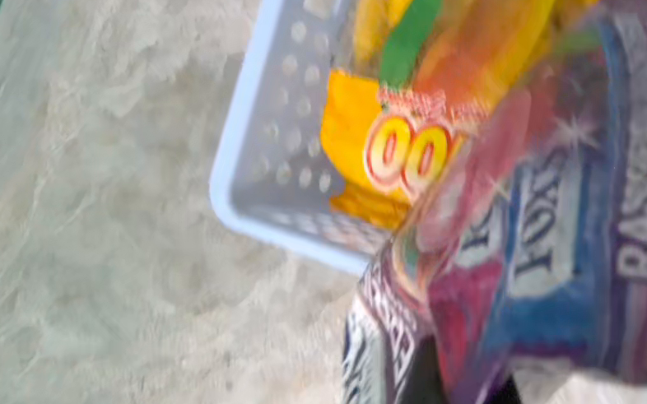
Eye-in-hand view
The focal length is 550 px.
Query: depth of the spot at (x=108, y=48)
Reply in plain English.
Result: The spot at (x=108, y=48) appears at a camera distance of 17.3in.
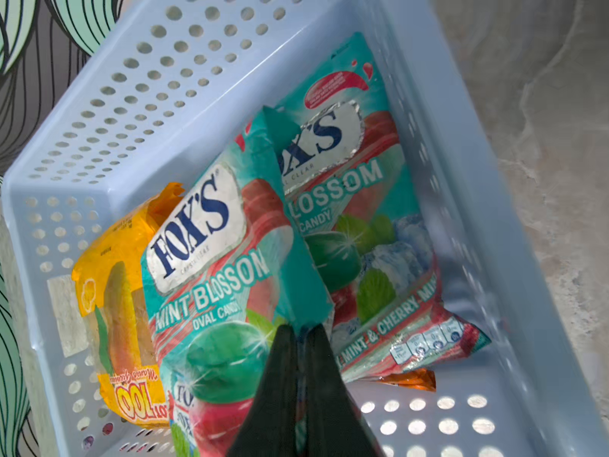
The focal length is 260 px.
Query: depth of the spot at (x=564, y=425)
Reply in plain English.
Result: The spot at (x=564, y=425) appears at a camera distance of 3.3in.
